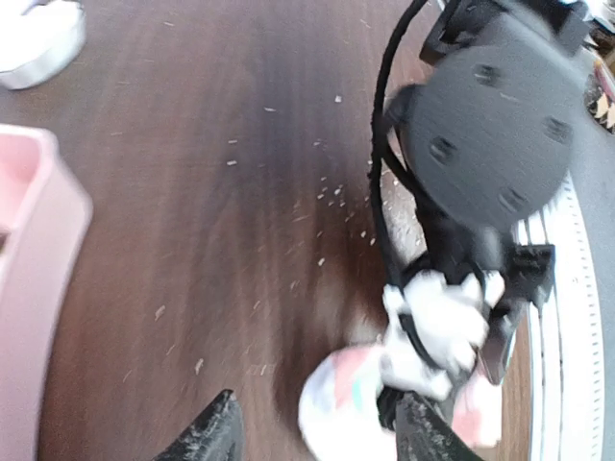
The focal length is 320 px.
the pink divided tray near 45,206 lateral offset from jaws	Left by 17.4 centimetres.
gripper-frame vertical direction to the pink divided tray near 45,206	Up.
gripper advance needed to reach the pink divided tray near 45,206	8.6 centimetres.
